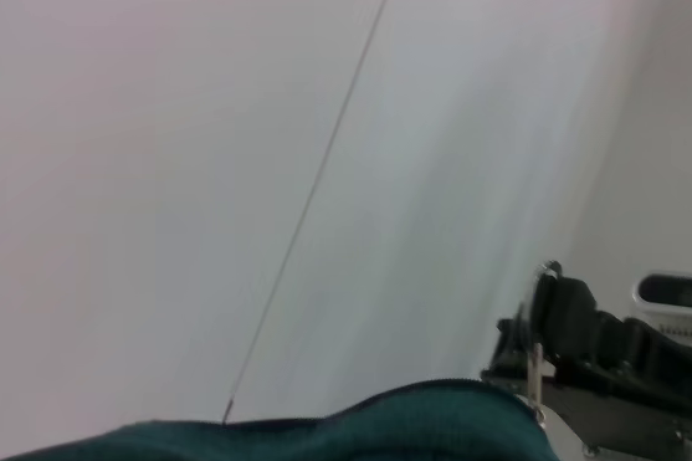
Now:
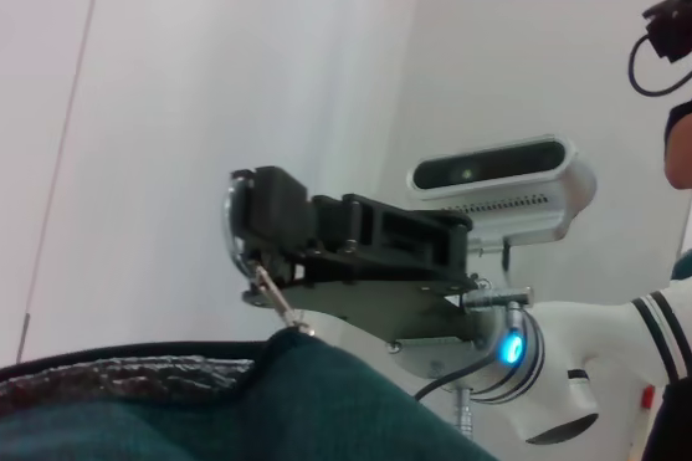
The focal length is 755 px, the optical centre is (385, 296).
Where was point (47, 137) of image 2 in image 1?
[278, 245]
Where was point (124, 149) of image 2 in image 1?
[334, 261]
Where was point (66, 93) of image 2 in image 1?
[299, 211]
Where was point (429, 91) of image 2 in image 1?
[608, 232]
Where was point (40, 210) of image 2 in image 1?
[260, 306]
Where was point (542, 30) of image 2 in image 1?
out of view
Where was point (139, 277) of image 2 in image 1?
[324, 375]
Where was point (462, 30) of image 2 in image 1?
[649, 179]
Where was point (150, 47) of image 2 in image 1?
[370, 178]
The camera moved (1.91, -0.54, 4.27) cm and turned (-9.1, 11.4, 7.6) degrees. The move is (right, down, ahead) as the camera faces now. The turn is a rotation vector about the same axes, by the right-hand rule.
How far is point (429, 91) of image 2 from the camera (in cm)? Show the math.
Match in image 1: (608, 232)
Lens distortion: small
With the camera's turn undone = (608, 232) rotated by (9.1, -11.4, -7.6) degrees = (438, 94)
Disparity in x = 438 - 429 = 9 px, too small to triangulate
Estimated depth ≈ 143.8 cm
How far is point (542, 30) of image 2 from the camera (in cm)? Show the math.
Match in image 1: out of view, so can't triangulate
Estimated depth ≈ 141.4 cm
